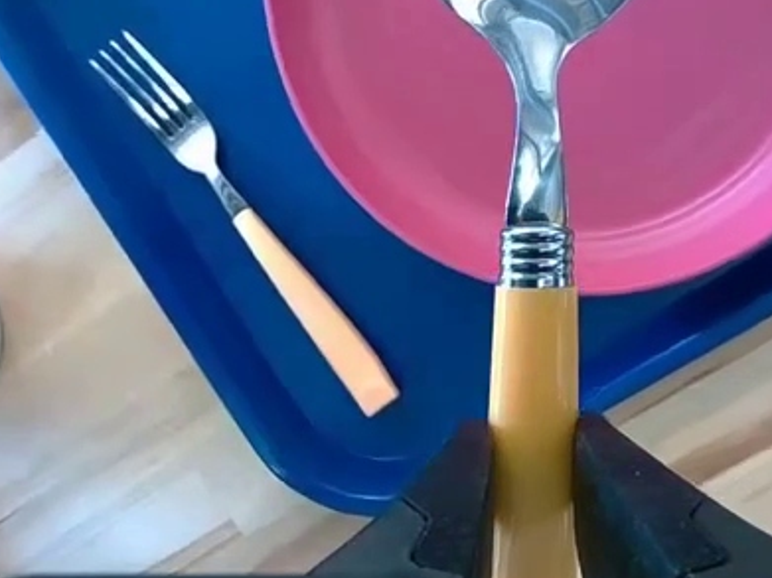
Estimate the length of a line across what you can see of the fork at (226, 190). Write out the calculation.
Actual size ≈ 21.3 cm
Opposite edges: (109, 41), (391, 400)
Size in pixels = √((391 − 109)² + (400 − 41)²) = 457 px
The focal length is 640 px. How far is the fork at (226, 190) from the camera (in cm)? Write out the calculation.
Depth = focal length × actual size ÷ size in pixels = 640 × 21.3 ÷ 457 = 29.8 cm
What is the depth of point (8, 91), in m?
0.31
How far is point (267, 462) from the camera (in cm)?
29.5
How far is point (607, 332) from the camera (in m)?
0.29
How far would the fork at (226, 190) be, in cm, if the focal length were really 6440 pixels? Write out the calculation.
Depth = focal length × actual size ÷ size in pixels = 6440 × 21.3 ÷ 457 = 300.2 cm
